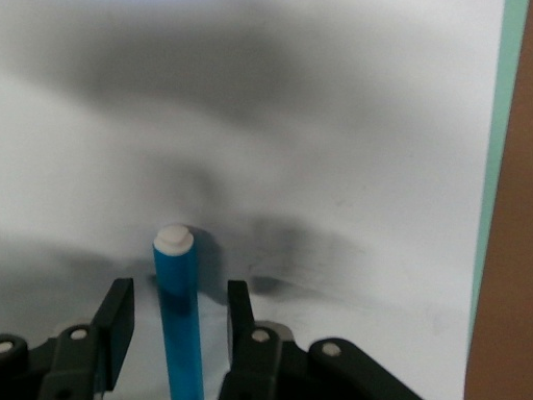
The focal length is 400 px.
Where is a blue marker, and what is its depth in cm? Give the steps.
Location: (175, 250)
Edges: (161, 316), (197, 315)
Span in the image = √((197 − 161)² + (316 − 315)²) = 36 px
True span ≈ 1.4 cm
Depth = focal length × true span ÷ span in the image = 400 × 1.4 ÷ 36 = 15.6 cm
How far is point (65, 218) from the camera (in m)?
0.161
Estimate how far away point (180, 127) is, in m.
0.145
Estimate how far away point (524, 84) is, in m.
0.136
